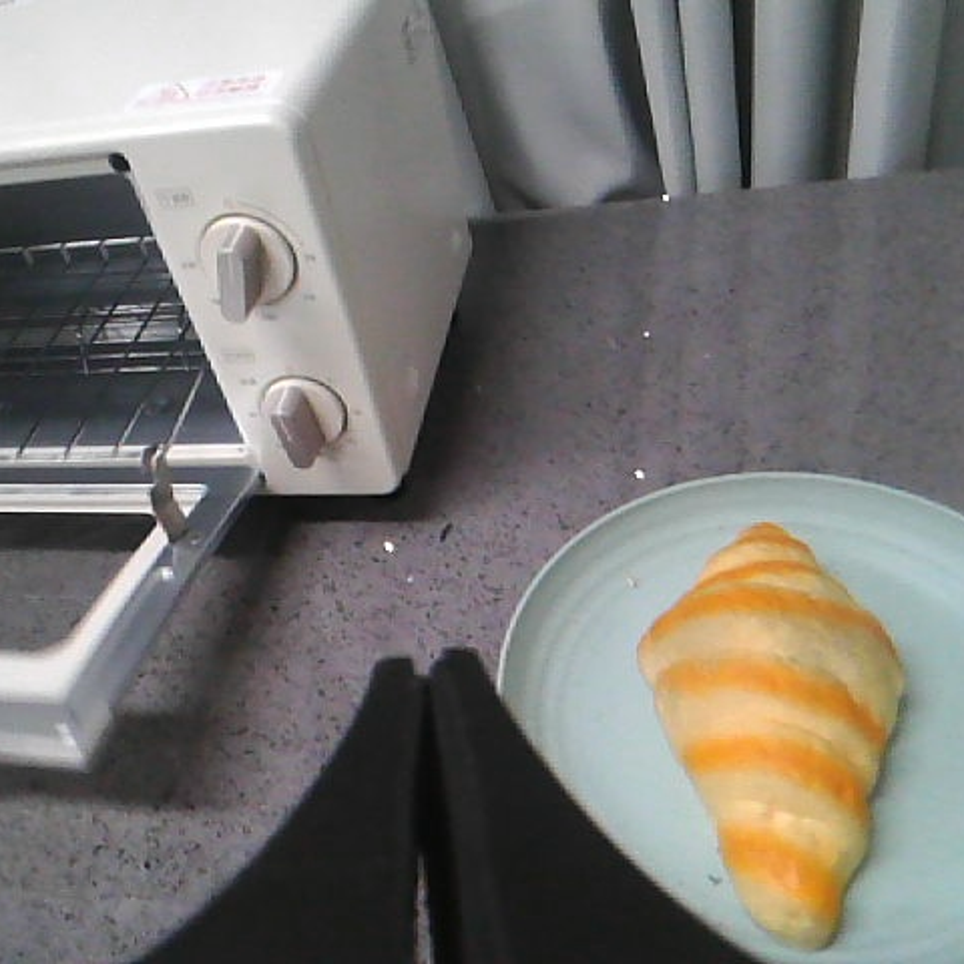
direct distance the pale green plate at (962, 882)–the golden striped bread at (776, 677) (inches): 3.1
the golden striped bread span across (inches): 3.0
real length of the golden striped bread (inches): 4.4
